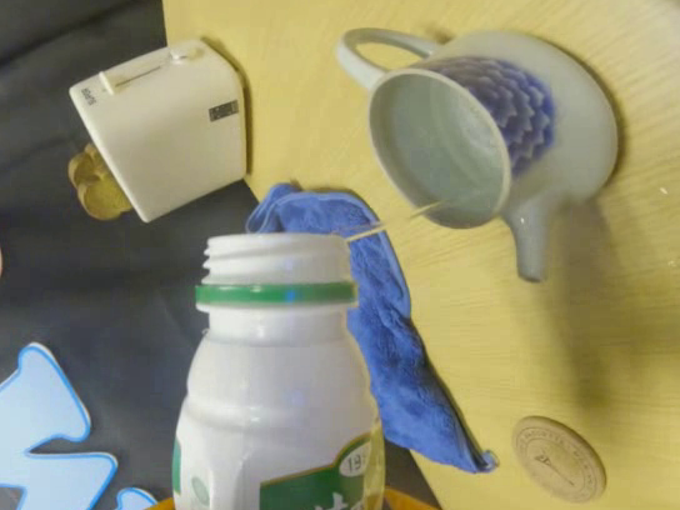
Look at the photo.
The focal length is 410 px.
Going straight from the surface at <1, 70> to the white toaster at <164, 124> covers 0.47 metres.
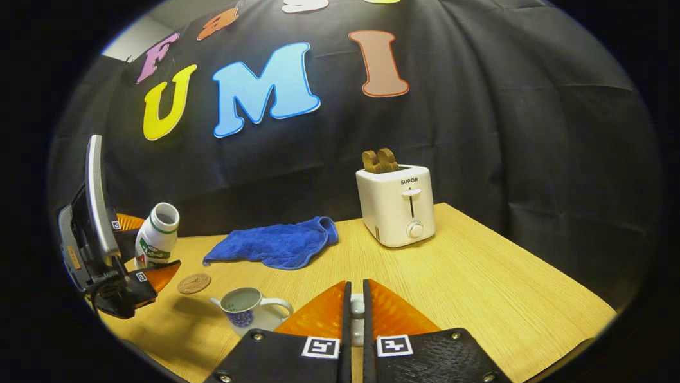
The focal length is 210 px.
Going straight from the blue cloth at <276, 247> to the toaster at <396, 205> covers 0.29 metres.
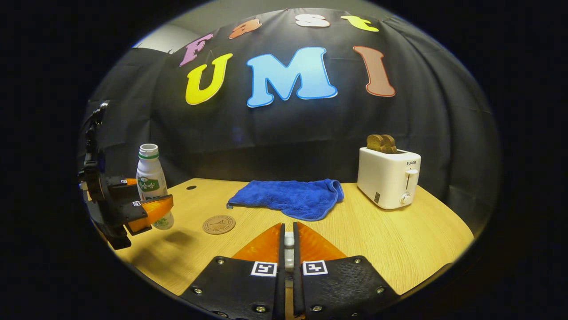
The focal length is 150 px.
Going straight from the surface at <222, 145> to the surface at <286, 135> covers 0.31 metres.
